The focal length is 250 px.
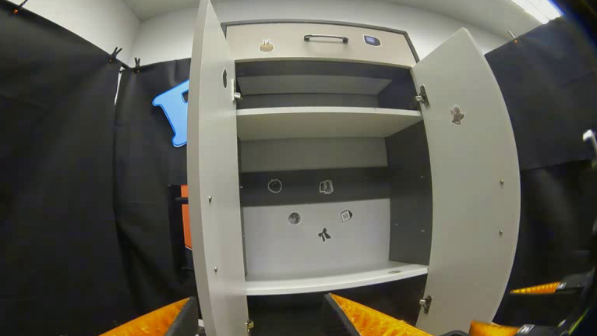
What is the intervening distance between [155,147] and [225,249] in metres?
0.80

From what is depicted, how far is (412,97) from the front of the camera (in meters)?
0.61

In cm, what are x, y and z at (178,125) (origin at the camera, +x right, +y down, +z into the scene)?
(-50.5, -21.5, 95.9)

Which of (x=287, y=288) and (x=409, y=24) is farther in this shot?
(x=409, y=24)

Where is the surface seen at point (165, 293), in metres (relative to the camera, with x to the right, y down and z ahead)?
(-0.520, 0.565, 0.769)

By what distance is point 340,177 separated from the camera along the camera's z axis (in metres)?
0.80

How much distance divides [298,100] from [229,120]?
1.336 feet

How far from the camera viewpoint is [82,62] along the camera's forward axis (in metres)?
0.59

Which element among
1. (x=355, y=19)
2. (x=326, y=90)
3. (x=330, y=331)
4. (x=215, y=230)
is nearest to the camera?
(x=330, y=331)

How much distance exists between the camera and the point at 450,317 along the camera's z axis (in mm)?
381

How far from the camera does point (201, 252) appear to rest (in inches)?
8.87

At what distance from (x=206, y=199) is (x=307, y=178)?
0.54m

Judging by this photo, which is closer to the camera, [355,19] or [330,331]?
[330,331]

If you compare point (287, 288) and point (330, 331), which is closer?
point (330, 331)

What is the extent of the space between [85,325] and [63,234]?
38.7 centimetres

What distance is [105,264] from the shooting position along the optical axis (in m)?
0.64

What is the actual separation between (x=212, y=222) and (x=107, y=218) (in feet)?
2.46

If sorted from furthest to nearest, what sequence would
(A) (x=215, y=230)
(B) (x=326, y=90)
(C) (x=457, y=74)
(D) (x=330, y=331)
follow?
(B) (x=326, y=90) → (C) (x=457, y=74) → (A) (x=215, y=230) → (D) (x=330, y=331)

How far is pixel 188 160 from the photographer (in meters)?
0.23

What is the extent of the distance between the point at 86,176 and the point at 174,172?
36.4 cm

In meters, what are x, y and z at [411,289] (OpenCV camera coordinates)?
(0.330, 0.368, 0.564)

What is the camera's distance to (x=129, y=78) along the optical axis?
897 mm

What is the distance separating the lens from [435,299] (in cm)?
45.2
